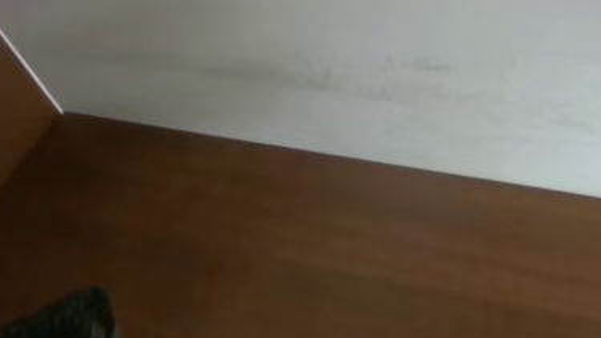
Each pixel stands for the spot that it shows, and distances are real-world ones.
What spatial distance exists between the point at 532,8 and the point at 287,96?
0.294m

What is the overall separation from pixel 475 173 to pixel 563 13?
252 mm

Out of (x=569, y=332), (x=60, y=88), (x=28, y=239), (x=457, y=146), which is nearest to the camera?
(x=569, y=332)

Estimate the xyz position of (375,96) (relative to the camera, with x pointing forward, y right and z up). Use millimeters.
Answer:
(562, 83, 79)

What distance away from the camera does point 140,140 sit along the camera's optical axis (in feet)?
2.433

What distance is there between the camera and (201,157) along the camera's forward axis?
0.705 meters

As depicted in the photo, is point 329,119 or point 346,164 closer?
point 329,119

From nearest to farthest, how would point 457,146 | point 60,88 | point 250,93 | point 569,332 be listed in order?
1. point 569,332
2. point 457,146
3. point 250,93
4. point 60,88

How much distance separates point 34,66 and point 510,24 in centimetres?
60.5

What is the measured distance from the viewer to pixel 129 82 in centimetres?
68.6

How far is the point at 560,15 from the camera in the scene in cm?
40.5

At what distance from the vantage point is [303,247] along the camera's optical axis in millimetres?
602

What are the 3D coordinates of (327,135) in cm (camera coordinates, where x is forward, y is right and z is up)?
(64.7, 3.5, 4.2)

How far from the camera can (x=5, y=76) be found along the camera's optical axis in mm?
705

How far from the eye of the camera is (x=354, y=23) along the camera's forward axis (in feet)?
1.596

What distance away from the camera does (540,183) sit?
0.592 meters

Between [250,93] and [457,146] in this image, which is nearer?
[457,146]

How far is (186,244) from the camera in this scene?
628mm

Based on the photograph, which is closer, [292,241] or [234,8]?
[234,8]

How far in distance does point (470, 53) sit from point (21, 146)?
1.971 ft

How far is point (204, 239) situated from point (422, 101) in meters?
0.296

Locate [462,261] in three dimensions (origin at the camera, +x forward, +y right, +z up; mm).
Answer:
(558, 177, -102)

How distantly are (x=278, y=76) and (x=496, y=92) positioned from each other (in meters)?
0.238
